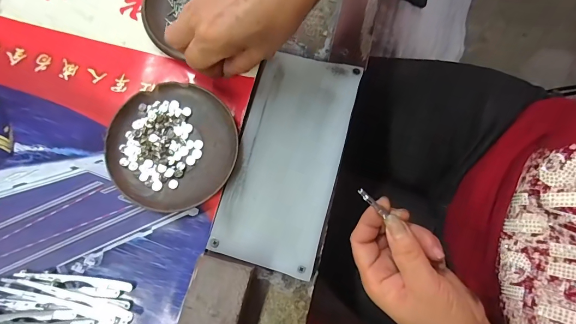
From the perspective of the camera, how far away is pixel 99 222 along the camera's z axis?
0.975ft

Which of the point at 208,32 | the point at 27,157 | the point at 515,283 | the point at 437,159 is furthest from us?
the point at 437,159

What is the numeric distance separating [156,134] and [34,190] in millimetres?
123

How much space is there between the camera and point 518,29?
108.5 centimetres

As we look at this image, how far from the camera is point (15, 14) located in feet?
1.10

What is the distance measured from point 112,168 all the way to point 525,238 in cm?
35.9

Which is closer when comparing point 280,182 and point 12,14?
point 280,182

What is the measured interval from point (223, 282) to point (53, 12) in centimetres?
32.1

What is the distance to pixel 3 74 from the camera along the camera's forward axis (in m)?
0.32

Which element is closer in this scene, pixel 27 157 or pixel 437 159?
pixel 27 157

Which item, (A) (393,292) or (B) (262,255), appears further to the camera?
(B) (262,255)

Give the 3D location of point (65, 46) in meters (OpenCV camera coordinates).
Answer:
(-0.223, -0.116, 0.329)

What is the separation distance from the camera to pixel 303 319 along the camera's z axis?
0.924 ft

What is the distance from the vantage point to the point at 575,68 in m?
1.05

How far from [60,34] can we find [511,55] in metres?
1.23

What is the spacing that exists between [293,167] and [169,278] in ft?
0.48

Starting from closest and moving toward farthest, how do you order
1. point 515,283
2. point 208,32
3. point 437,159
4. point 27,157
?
point 208,32 → point 515,283 → point 27,157 → point 437,159

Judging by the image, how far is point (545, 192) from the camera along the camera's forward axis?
258mm

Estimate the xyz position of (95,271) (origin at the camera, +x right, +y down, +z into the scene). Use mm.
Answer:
(-168, 96, 287)

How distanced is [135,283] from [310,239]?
158mm

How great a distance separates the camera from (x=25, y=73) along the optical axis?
1.058 feet

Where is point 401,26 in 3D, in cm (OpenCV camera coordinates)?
(36.1, -43.3, 104.8)

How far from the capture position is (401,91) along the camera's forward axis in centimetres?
43.5
